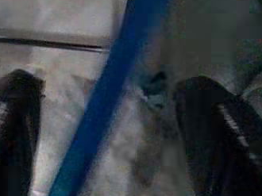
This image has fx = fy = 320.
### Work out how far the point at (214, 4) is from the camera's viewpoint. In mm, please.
489 millimeters

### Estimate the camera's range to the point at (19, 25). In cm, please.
82.2 centimeters

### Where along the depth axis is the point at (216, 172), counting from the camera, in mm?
75 millimeters

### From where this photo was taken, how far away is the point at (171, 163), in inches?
31.6 inches

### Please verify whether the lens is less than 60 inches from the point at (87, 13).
yes

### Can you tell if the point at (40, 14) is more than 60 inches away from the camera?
no

